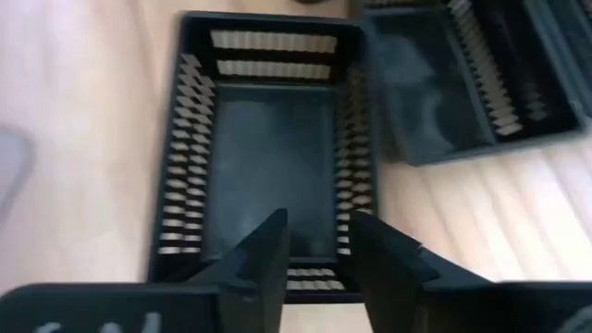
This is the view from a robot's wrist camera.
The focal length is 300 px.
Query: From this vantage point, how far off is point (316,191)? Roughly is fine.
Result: around 21 cm
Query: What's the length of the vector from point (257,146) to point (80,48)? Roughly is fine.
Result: around 16 cm
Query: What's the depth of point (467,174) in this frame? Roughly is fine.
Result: around 22 cm
